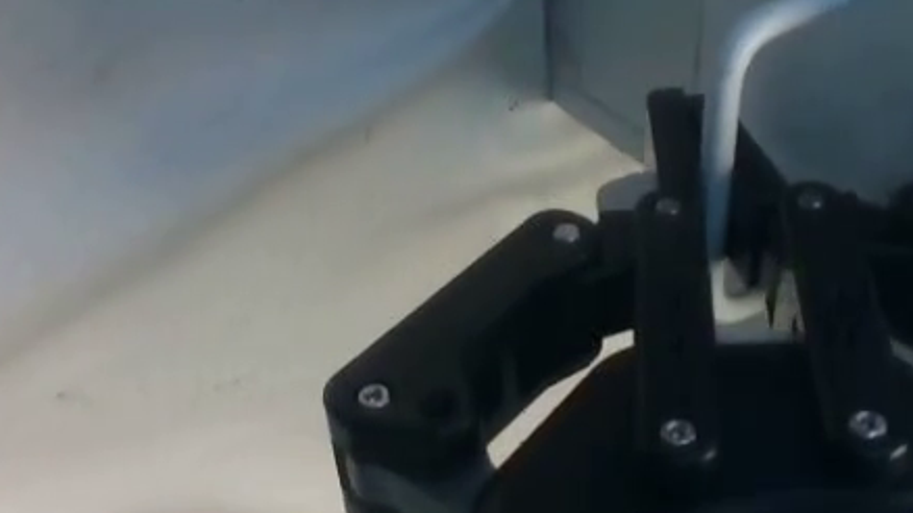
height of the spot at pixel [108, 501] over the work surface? It's 0 mm up.
